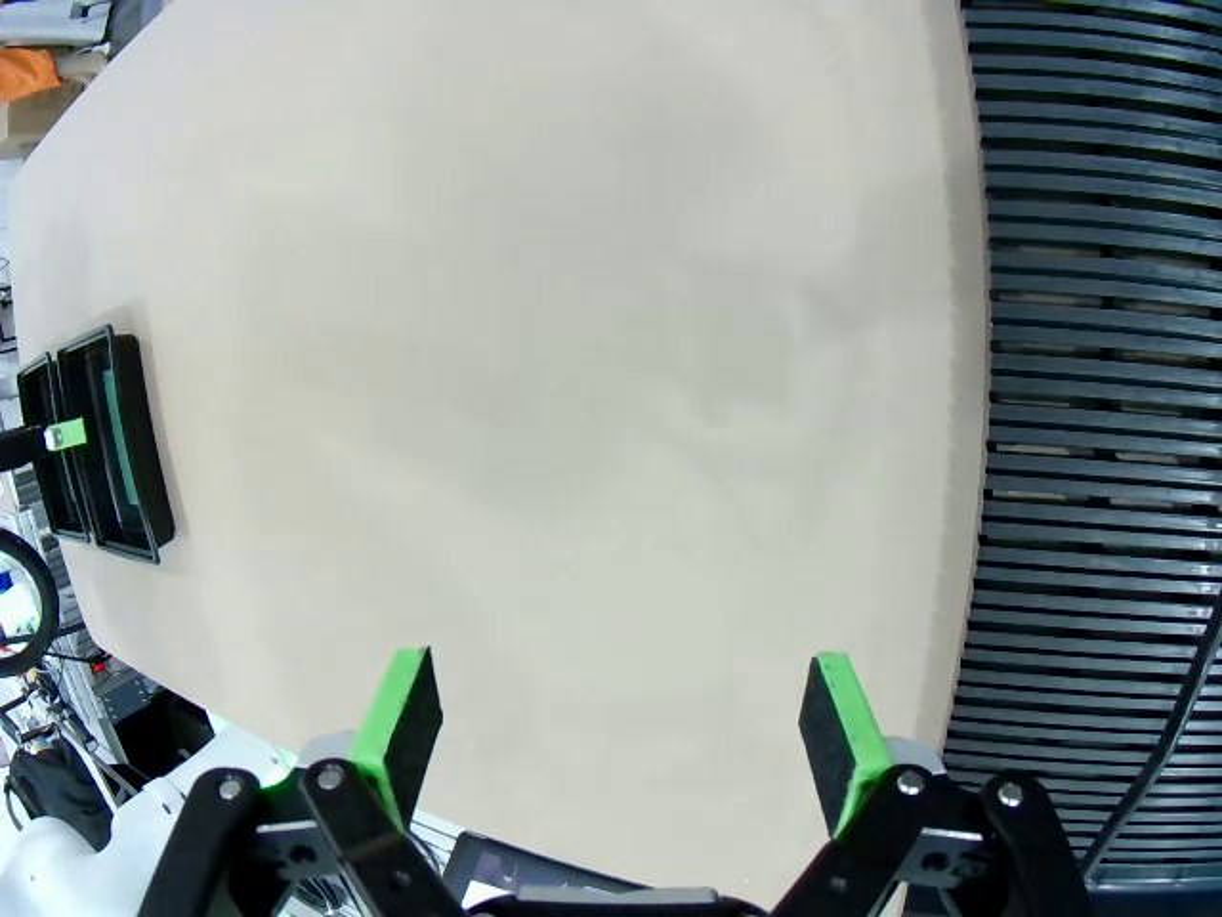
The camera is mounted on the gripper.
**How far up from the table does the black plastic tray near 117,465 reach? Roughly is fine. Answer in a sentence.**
In this pose, the height of the black plastic tray near 117,465 is 0.03 m.

